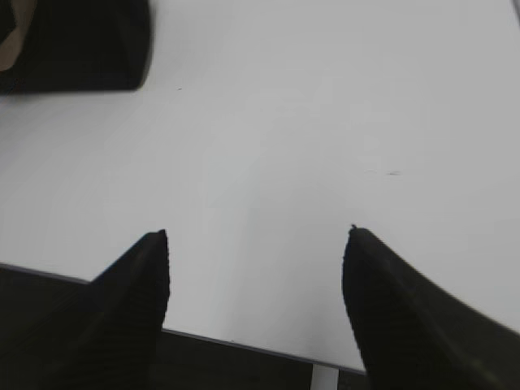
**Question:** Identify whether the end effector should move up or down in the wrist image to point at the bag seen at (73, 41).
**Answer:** up

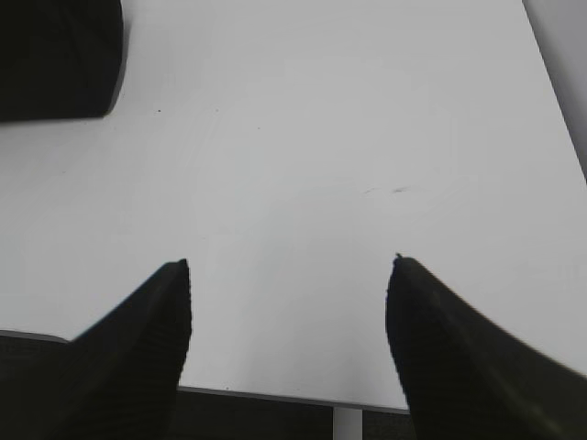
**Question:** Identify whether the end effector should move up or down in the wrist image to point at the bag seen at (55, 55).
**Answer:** up

